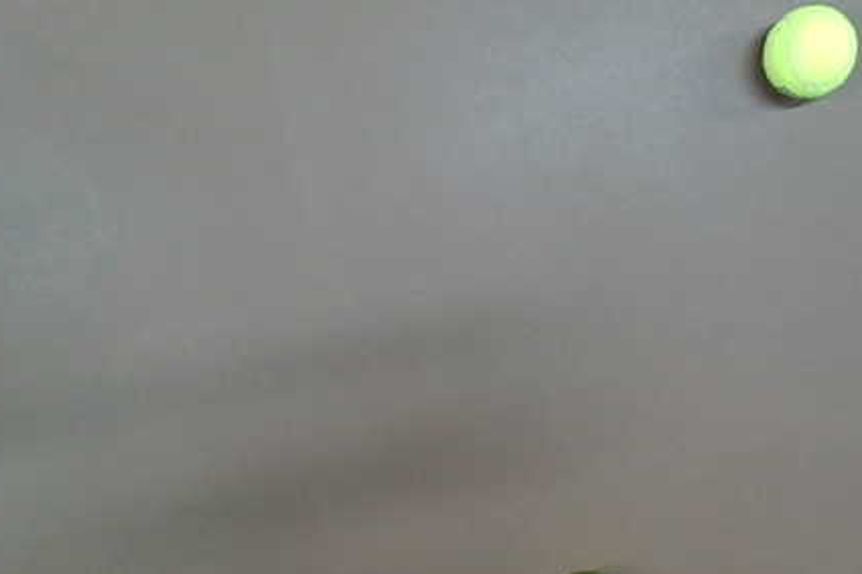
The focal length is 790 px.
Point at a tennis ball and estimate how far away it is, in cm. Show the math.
Location: (810, 53)
Edge pixels: (779, 21), (841, 83)
Span in the image = sqrt((841 - 779)**2 + (83 - 21)**2) = 88 px
Physical span ~ 6.4 cm
Depth = focal length * physical span / span in the image = 790 * 6.4 / 88 = 57.5 cm
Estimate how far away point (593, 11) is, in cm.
60.3
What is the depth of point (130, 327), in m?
0.639
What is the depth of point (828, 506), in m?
0.683
